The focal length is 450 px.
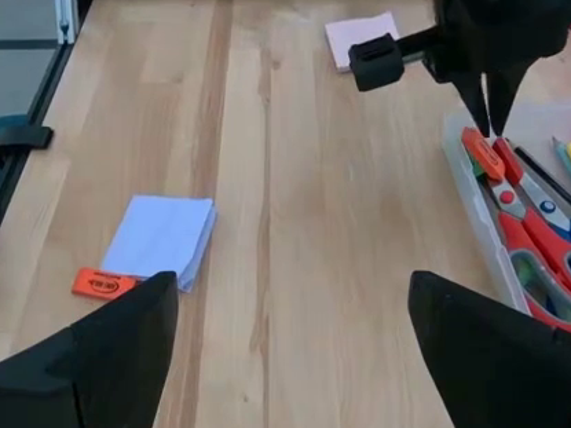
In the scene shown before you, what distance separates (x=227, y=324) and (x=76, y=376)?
27.0 centimetres

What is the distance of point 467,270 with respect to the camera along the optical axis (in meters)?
0.351

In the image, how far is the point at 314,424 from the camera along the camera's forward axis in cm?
28.7

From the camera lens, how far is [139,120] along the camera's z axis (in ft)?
1.415

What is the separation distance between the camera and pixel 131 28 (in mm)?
515

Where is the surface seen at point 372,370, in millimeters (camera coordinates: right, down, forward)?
(58, 106, 307)

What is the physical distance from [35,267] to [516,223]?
373 millimetres

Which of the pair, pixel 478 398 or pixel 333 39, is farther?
pixel 333 39

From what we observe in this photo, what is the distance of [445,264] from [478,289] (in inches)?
1.13

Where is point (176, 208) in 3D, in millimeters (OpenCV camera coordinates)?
(-91, -5, 367)

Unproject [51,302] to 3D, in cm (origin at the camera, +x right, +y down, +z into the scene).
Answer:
(-17.7, 6.7, 32.4)

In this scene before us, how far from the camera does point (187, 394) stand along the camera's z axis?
11.54 inches

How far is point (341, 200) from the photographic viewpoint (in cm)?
38.5

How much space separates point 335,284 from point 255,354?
0.080 m

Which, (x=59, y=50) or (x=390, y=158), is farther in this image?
(x=59, y=50)

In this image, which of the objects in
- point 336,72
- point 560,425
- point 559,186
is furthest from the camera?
point 336,72

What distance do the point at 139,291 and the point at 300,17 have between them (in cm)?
50.8

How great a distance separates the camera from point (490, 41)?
25.8 centimetres

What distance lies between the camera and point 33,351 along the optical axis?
0.064 metres

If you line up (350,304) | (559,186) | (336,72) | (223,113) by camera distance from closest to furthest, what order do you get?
(350,304), (559,186), (223,113), (336,72)

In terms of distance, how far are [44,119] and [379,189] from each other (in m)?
0.333

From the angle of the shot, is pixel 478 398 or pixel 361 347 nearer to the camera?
pixel 478 398

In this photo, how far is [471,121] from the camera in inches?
15.79
